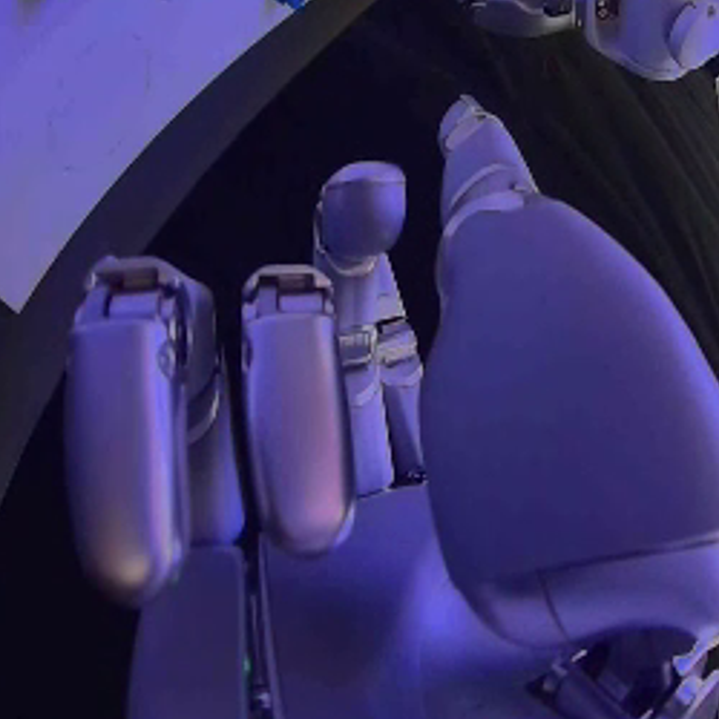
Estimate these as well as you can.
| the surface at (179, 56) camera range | 18.7 centimeters |
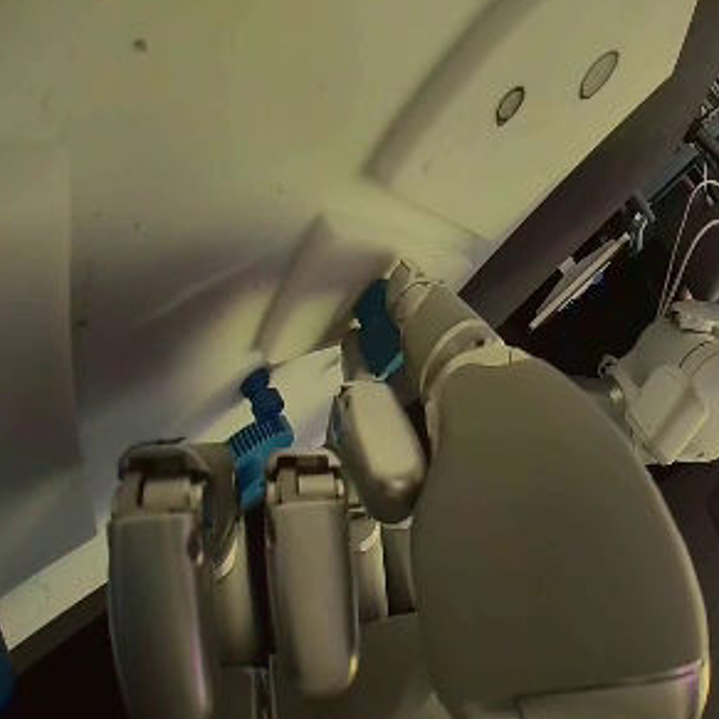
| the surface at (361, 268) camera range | 11.8 centimeters |
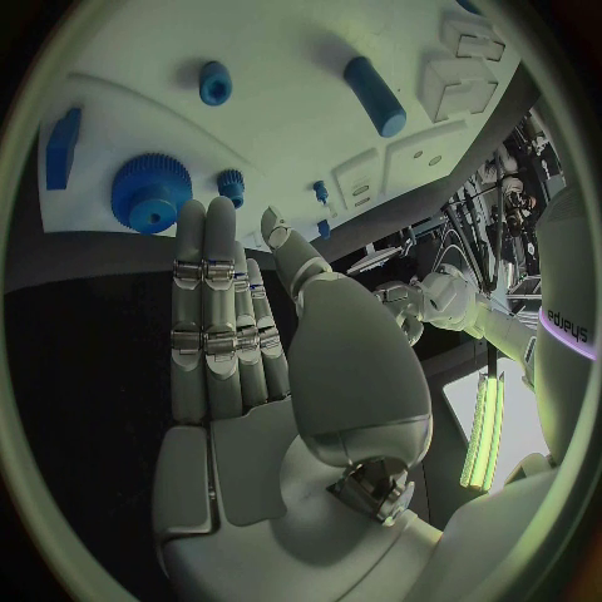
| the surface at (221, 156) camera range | 9.5 centimeters |
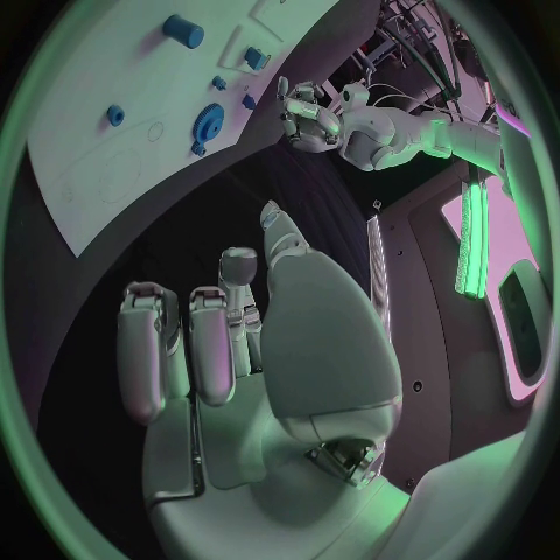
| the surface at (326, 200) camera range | 150.7 centimeters |
